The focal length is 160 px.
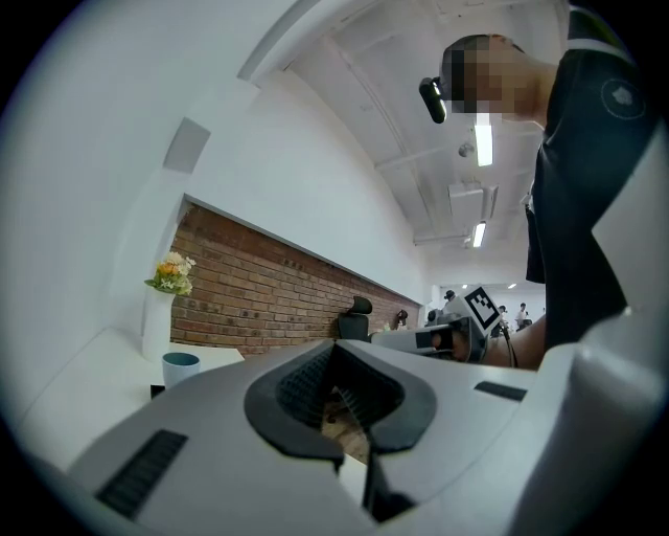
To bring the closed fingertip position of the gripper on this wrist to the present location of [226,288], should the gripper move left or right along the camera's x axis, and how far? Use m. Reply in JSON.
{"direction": "left", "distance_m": 0.636}

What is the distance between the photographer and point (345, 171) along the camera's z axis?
4.988 ft

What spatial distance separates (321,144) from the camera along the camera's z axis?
49.13 inches

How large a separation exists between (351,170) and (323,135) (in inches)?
19.27

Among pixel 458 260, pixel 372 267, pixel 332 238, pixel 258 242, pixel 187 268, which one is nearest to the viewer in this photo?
pixel 187 268

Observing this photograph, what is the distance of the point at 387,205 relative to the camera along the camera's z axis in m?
2.32

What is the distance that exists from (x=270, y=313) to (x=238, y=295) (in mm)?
252

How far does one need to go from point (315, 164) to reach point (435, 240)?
3403 mm

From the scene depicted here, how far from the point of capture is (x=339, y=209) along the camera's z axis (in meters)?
1.41

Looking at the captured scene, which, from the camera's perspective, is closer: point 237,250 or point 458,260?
point 237,250

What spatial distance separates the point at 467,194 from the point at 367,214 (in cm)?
155.5

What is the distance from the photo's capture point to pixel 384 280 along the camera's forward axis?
82.93 inches

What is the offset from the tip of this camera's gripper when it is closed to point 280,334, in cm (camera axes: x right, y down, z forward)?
(-39.3, 44.4, 95.2)

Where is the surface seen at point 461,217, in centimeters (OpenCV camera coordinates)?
(217.7, -83.4, 220.2)

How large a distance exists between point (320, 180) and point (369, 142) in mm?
1205

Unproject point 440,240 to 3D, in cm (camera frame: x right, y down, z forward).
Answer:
(253.5, -61.3, 331.2)

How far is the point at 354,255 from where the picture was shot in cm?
157.7

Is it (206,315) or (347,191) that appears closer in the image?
(206,315)

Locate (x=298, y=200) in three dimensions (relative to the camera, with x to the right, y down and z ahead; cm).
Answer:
(-25.2, -46.9, 106.6)

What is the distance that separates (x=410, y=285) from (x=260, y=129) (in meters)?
3.37

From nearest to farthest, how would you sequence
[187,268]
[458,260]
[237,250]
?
1. [187,268]
2. [237,250]
3. [458,260]

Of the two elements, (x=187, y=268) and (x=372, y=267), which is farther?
(x=372, y=267)

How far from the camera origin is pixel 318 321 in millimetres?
1352

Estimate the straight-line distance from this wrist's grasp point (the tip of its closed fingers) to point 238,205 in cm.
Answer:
91.6

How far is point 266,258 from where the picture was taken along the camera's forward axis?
101.9 centimetres

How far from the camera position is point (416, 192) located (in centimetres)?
241.0

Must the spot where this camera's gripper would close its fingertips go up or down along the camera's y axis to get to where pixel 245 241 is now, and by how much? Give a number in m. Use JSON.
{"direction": "up", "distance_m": 0.209}
